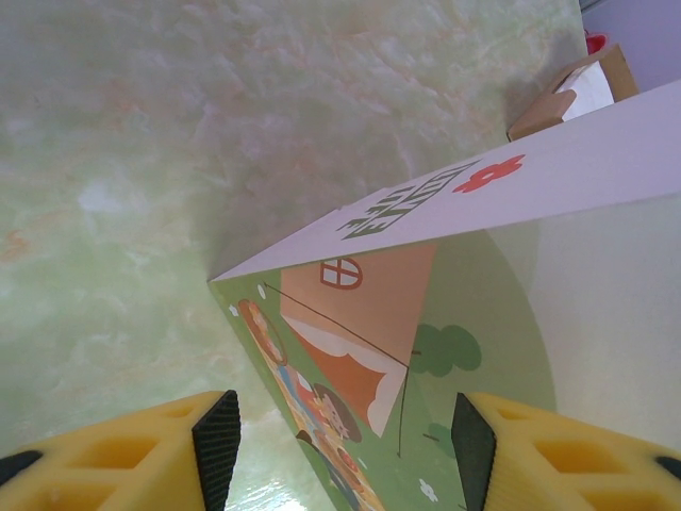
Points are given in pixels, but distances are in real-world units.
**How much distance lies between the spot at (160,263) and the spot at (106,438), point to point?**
17.4 centimeters

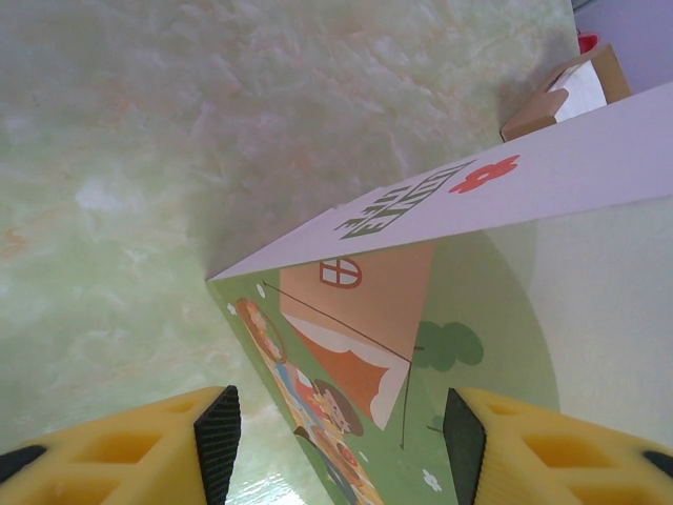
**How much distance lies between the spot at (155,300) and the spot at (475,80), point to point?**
37.8 centimeters

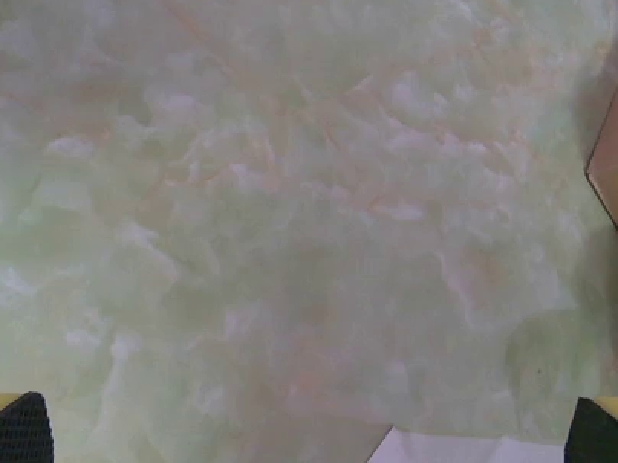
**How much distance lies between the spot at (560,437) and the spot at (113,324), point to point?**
24.9 centimeters

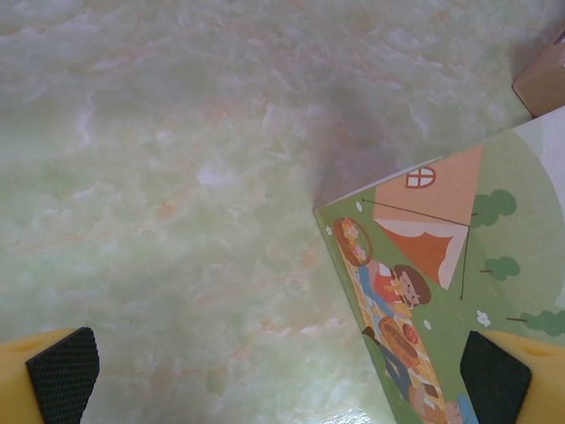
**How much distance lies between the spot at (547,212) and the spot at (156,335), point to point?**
24.5 centimeters

